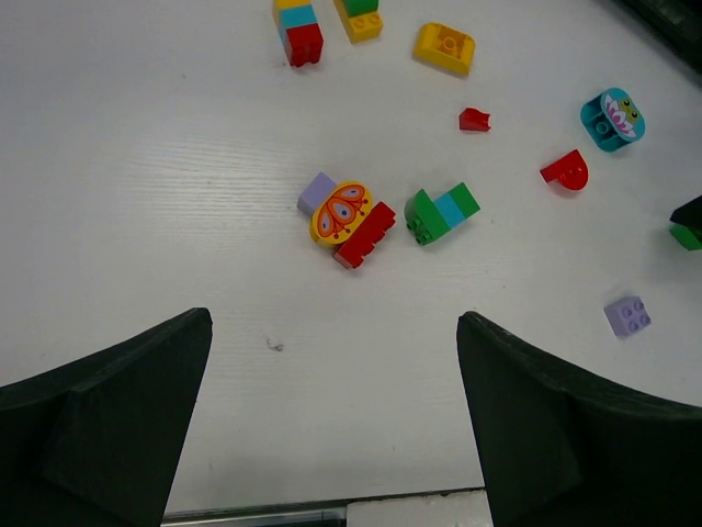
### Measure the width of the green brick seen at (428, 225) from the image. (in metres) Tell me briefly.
Roughly 0.032 m.

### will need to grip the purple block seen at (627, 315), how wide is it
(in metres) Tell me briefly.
Somewhere near 0.035 m.

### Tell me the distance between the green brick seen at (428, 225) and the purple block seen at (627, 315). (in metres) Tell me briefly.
Best guess: 0.235 m.

